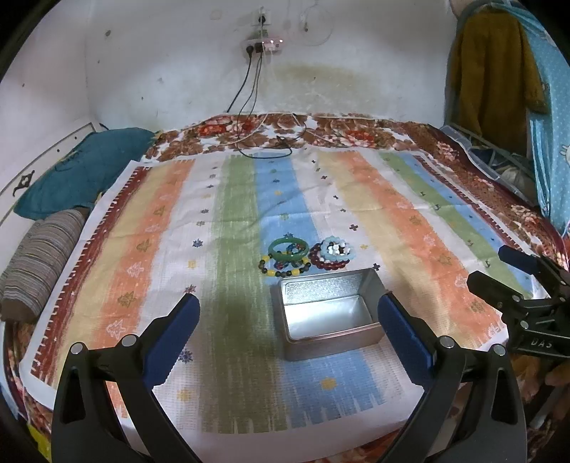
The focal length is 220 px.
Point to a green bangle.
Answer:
(288,248)

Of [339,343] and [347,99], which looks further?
[347,99]

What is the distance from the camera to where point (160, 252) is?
389 mm

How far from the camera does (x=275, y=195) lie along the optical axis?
56.0 cm

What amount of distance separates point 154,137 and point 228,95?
41.1 cm

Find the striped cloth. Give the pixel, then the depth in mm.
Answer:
[410,227], 474 mm

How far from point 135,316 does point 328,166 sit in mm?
670

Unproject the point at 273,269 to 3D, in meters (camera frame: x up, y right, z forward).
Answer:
(-0.061, -0.027, 0.379)

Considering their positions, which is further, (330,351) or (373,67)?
(373,67)

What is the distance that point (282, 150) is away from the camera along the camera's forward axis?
0.79 metres

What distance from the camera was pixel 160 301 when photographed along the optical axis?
30.7 cm

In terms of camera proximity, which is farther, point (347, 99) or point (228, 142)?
point (347, 99)

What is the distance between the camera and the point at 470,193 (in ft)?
2.17

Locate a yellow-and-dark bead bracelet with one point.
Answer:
(285, 272)

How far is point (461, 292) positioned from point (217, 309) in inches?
17.94

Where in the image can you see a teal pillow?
(82, 167)

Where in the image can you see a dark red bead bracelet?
(330,264)

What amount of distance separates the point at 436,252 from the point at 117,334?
644mm

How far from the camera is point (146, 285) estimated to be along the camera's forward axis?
32.9 cm

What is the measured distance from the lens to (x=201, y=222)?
46.4 cm

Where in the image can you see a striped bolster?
(43, 252)

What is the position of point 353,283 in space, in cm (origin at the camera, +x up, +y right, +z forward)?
(-7.3, 9.8, 31.5)

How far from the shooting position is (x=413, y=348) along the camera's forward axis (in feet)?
0.23
